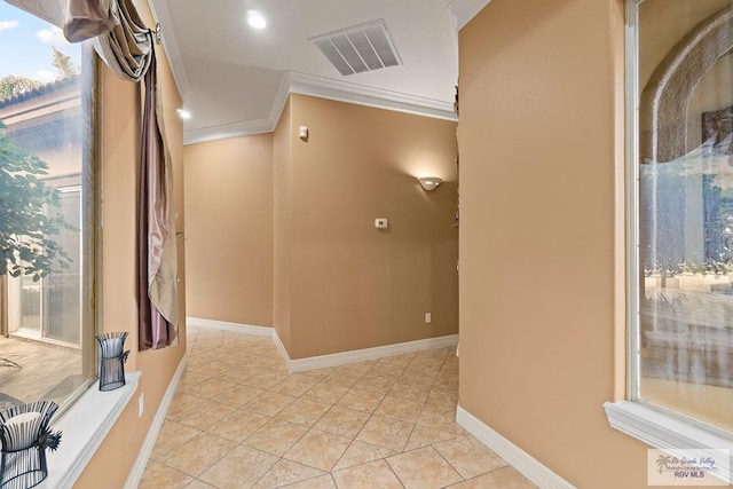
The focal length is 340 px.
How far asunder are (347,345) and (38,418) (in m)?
2.77

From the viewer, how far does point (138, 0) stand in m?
1.80

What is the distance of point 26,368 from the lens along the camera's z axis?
112 cm

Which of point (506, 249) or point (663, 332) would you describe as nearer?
point (663, 332)

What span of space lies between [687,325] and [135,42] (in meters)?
2.53

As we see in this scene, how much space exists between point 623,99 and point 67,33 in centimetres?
199

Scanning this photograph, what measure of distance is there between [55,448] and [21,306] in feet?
1.52

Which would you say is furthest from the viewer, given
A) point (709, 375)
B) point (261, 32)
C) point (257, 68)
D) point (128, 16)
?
point (257, 68)

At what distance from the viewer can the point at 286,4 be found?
7.43 ft

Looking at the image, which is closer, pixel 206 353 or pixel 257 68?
pixel 257 68

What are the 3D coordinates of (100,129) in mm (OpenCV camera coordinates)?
(-1250, -538, 1580)

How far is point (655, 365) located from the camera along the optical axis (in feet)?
4.46

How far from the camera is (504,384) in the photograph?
1.96m

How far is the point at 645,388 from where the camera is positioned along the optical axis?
1373 mm

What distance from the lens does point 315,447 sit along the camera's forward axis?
2.09 metres

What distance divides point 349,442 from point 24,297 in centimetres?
181

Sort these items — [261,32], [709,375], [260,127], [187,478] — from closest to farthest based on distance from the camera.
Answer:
[709,375], [187,478], [261,32], [260,127]

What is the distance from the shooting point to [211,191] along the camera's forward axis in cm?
490

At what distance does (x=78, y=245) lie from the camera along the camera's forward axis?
57.9 inches

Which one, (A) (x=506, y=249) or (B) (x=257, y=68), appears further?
(B) (x=257, y=68)

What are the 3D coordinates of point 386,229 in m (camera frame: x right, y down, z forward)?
(0.22, -0.17, 3.77)

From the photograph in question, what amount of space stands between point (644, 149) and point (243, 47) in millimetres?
2831

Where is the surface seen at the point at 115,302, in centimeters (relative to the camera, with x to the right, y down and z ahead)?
(-126, 29, 169)
